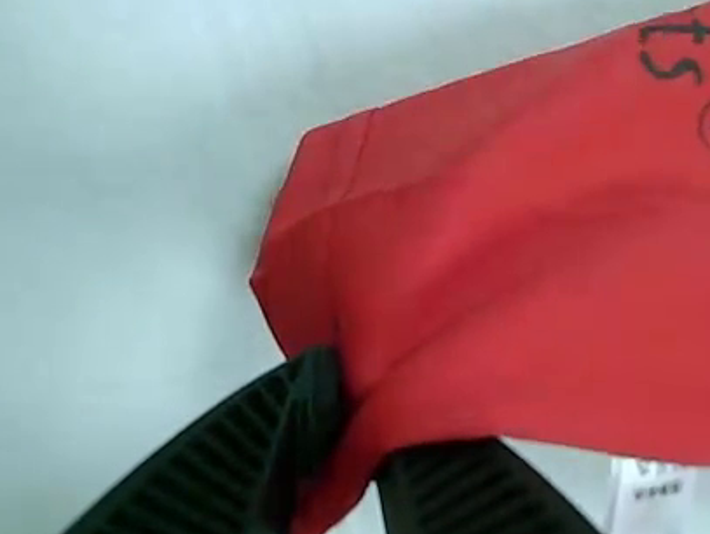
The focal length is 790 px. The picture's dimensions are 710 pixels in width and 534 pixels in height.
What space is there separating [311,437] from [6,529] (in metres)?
0.161

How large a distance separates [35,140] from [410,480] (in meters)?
0.151

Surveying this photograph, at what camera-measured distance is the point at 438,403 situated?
0.403ft

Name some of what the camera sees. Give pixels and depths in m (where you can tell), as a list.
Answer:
- white label (646, 501): 0.217 m
- red shirt (627, 264)

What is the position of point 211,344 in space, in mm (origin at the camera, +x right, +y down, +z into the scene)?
(-39, 21, 219)

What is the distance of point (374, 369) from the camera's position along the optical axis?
0.429 ft

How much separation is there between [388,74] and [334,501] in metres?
0.115

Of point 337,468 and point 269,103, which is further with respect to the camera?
point 269,103

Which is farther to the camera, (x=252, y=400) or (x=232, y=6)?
(x=232, y=6)

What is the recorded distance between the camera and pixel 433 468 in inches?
4.17

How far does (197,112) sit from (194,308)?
0.172ft

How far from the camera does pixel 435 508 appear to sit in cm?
9.8

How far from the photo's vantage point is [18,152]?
0.209m

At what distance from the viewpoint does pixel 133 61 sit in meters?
0.203

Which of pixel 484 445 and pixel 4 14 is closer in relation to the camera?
pixel 484 445

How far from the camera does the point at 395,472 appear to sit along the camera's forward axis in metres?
0.109

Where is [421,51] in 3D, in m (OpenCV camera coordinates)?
(0.017, -0.055, 0.200)

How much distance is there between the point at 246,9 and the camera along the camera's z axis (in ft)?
0.656
